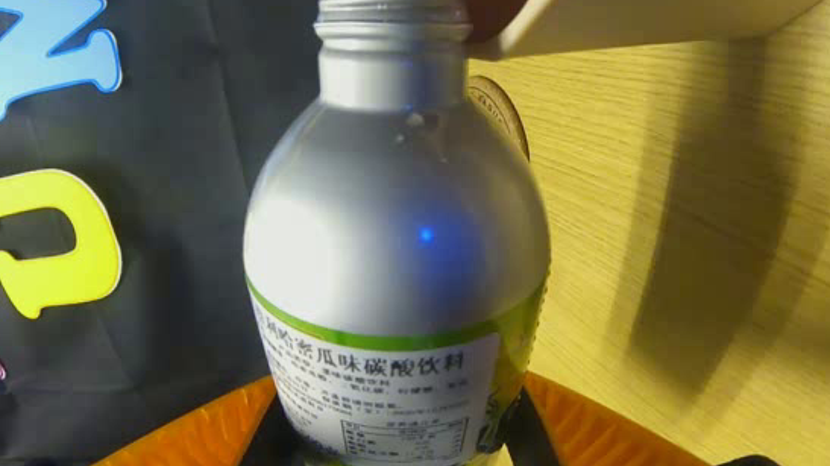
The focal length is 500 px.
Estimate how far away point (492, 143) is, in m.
0.09
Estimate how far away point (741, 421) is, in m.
0.17
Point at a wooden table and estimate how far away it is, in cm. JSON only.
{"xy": [783, 225], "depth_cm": 14.7}
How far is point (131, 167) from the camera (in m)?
0.72
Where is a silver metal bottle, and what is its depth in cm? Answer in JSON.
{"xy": [396, 225], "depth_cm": 8.0}
